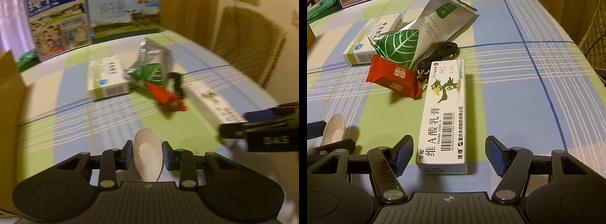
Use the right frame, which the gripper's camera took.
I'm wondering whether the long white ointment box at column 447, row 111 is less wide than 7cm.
yes
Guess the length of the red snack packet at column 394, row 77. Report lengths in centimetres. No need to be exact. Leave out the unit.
7
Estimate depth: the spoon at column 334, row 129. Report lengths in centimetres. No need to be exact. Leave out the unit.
19
